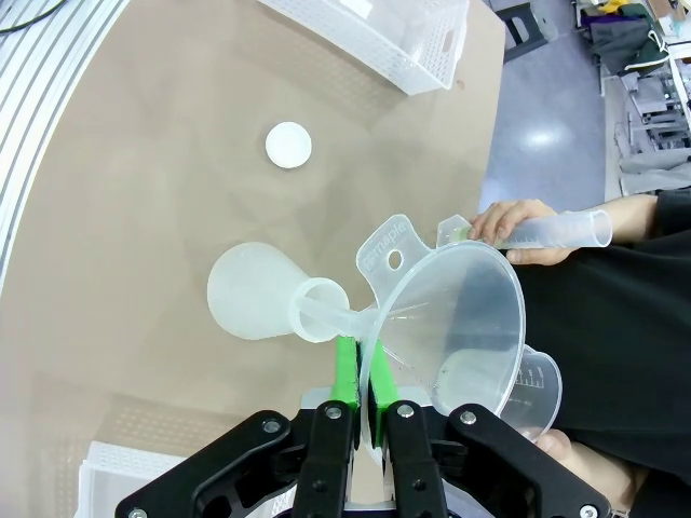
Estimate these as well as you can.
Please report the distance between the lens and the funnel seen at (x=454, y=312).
approx. 18.7 centimetres
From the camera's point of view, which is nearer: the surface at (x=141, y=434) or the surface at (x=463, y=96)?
the surface at (x=141, y=434)
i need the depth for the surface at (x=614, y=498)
approx. 40.0 centimetres
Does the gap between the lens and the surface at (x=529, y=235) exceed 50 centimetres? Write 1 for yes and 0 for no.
0
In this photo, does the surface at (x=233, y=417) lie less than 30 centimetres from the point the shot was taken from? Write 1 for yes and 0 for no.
0
